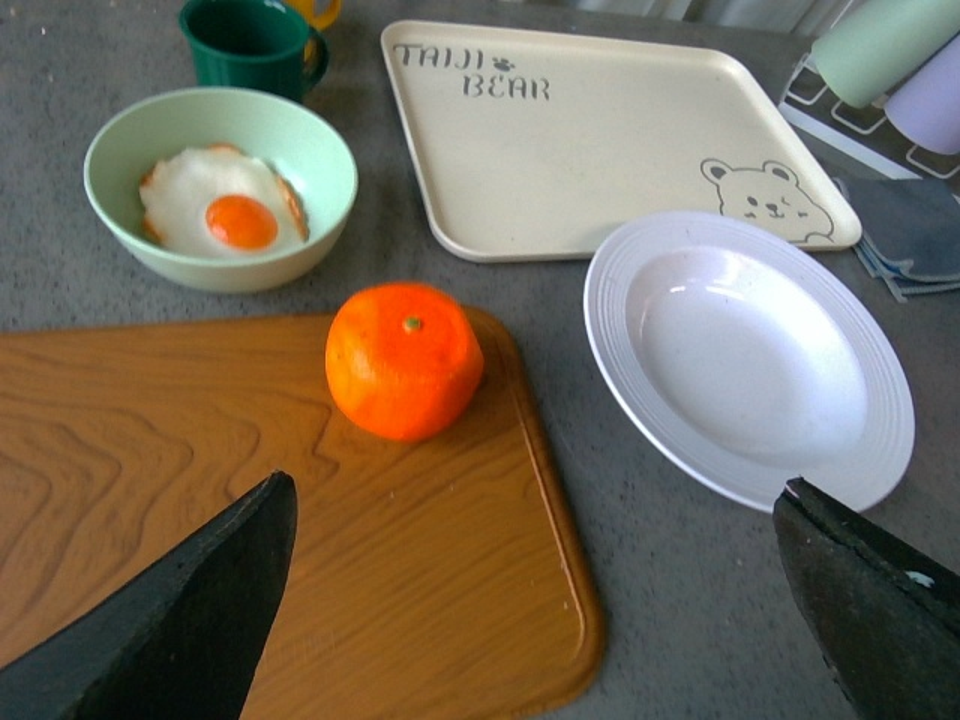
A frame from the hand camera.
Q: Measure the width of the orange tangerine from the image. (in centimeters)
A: 7 centimetres
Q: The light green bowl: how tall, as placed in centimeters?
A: 6 centimetres
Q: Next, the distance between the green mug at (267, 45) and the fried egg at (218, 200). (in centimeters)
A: 13 centimetres
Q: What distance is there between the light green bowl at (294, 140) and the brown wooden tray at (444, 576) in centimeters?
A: 26 centimetres
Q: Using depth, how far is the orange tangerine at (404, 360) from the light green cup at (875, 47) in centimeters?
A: 52 centimetres
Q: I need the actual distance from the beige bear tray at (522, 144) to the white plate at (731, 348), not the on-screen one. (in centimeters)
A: 22 centimetres
